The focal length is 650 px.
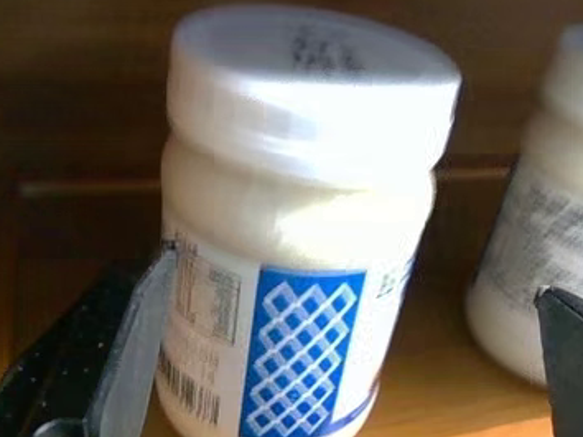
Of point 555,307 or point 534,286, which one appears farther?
point 534,286

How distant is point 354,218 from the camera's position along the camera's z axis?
12.7 cm

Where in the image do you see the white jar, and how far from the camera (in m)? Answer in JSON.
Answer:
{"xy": [297, 243], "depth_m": 0.127}

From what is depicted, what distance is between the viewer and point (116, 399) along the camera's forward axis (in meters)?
0.08

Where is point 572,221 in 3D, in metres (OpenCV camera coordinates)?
(0.075, 0.001, 0.169)

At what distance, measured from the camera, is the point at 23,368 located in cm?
7.6

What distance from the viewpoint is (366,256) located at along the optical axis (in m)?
0.13

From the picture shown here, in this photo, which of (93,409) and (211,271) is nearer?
(93,409)

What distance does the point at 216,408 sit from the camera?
151 mm

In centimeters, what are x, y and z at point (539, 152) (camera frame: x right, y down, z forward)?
(6.7, -1.8, 17.4)

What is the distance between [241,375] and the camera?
0.14 m

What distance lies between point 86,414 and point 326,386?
0.09m

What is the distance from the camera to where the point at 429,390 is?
19.3 centimetres

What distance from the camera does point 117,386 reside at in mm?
76

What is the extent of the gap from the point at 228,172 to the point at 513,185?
10.1cm

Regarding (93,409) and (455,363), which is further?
(455,363)

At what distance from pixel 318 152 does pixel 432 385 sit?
0.344ft
